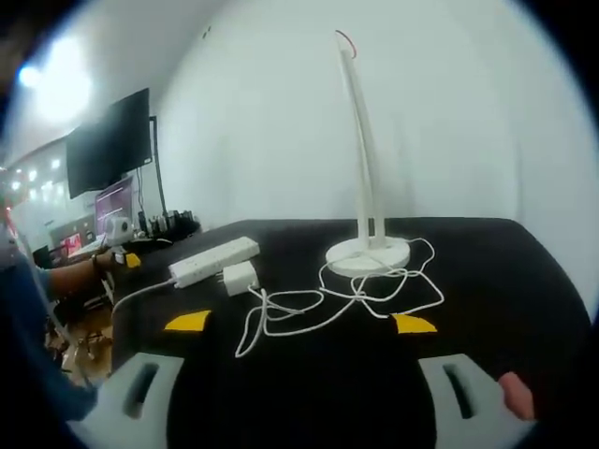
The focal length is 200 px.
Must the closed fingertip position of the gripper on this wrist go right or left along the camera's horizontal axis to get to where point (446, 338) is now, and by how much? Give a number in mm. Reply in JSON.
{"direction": "right", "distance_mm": 118}

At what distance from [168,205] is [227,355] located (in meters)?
2.60

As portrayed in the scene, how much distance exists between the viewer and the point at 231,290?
0.27 metres

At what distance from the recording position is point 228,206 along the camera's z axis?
111.9cm

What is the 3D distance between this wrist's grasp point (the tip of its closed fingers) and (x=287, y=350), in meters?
0.07

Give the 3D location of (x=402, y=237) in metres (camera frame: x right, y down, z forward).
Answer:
(0.217, 0.024, 0.387)

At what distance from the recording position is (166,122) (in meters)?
1.66

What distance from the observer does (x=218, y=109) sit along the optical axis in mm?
952

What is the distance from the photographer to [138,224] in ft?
4.35

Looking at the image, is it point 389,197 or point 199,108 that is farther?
point 199,108

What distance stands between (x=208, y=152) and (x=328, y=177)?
0.90 meters

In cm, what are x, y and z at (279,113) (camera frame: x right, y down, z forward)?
(-9.0, -45.4, 70.4)

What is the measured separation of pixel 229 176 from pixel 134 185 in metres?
2.15

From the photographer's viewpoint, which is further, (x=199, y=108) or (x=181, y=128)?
(x=181, y=128)

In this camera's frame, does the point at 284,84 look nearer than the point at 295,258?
No

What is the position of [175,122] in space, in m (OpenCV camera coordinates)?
(-1.236, -1.021, 1.452)

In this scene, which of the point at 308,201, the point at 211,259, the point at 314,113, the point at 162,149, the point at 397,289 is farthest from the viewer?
the point at 162,149

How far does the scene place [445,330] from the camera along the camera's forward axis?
12.9 centimetres

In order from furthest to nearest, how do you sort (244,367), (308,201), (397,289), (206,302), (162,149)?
1. (162,149)
2. (308,201)
3. (206,302)
4. (397,289)
5. (244,367)

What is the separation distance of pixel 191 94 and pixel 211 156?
696mm

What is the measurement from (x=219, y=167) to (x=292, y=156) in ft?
1.92

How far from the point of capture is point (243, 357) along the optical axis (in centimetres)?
15.4

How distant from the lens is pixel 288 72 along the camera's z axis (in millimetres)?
611

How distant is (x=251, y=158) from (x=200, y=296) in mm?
744

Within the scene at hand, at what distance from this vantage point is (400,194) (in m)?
0.52

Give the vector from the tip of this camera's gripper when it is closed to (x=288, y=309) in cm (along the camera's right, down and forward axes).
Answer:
(-2.7, 4.6, 9.9)

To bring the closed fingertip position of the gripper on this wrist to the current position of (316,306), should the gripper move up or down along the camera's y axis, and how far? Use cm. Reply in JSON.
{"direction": "down", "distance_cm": 4.1}
